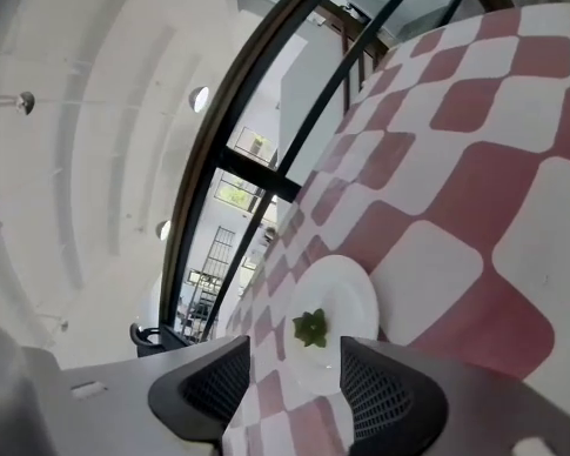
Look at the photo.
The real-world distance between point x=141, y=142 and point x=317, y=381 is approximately 476 centimetres.
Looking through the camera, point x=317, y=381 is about 15 centimetres away.
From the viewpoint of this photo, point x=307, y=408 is 14 centimetres away.
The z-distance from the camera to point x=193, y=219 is 50 centimetres.
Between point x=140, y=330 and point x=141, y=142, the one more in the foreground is point x=140, y=330.
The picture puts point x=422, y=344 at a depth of 9 centimetres.
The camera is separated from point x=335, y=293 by 19 centimetres.
